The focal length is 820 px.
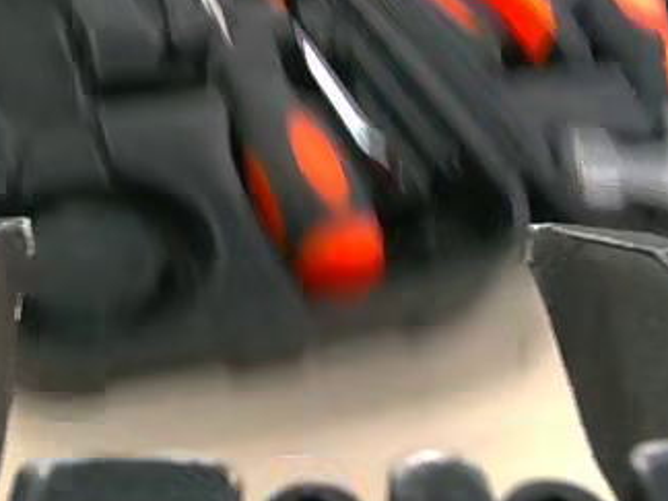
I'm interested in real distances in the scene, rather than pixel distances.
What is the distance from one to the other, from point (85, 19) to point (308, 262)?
0.382 ft

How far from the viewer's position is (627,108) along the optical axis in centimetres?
26.1

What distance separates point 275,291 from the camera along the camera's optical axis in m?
0.181

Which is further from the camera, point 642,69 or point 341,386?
point 642,69

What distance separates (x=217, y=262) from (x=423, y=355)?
0.191ft

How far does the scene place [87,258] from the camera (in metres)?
0.185

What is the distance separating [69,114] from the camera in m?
0.222

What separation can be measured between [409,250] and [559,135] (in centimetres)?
7.0

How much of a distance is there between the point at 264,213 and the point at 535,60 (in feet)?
0.405

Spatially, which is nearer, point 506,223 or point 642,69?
point 506,223

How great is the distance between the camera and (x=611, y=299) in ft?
0.295

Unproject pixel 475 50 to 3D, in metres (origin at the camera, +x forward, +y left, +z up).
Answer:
(0.268, -0.045, 0.065)

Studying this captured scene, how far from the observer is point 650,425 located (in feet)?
0.271

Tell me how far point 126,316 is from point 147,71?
94mm

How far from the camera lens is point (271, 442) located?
0.593 feet

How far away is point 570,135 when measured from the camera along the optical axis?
0.810ft

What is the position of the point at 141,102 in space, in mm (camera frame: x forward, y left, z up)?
(223, 54, 42)

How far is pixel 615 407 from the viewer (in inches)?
3.53

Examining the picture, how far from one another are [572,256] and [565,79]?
183 millimetres

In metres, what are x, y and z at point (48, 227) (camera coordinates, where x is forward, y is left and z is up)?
(0.188, 0.069, 0.005)

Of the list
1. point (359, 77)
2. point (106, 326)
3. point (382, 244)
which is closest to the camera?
point (106, 326)

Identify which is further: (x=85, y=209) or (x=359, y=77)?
(x=359, y=77)

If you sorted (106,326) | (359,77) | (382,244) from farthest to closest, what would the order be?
(359,77), (382,244), (106,326)
